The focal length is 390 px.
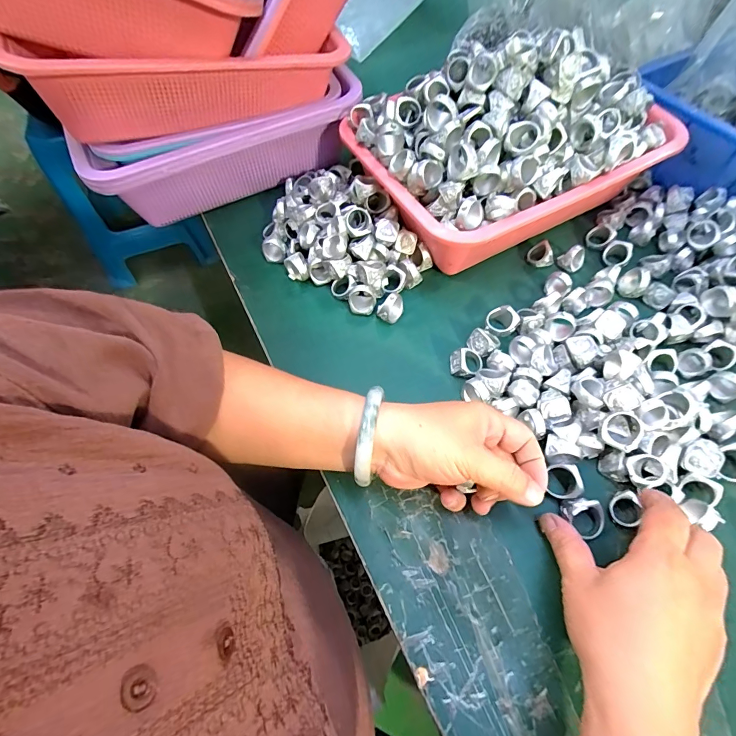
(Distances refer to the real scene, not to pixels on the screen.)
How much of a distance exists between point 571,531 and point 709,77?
0.535 metres

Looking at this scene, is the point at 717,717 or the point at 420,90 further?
the point at 420,90

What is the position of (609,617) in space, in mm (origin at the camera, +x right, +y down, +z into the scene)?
(128, 132, 208)

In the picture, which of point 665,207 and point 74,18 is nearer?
point 74,18

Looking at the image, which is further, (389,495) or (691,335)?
(691,335)

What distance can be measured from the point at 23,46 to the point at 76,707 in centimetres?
43.9

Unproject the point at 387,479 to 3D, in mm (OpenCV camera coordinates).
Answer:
(13, 75, 265)

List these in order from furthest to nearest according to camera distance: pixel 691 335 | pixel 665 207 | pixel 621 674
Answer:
pixel 665 207, pixel 691 335, pixel 621 674

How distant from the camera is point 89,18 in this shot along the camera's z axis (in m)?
0.285

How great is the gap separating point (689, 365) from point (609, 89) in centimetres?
27.0

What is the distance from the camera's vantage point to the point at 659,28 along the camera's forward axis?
46.3cm

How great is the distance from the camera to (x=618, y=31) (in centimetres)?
53.8

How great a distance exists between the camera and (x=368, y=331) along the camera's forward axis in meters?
0.378

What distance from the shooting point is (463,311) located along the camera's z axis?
1.267 ft

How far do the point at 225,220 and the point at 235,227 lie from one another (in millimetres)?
18

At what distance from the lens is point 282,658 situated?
213 millimetres

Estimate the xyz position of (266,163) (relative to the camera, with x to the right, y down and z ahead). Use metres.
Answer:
(-0.110, -0.223, 0.429)

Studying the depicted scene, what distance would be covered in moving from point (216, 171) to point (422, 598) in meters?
0.431

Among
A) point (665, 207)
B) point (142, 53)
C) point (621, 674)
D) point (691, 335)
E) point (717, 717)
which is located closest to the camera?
point (621, 674)

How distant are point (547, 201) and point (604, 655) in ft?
1.073

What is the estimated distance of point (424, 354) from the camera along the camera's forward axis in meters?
0.365

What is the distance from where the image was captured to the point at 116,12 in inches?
11.21

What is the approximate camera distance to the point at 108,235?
115.9 centimetres
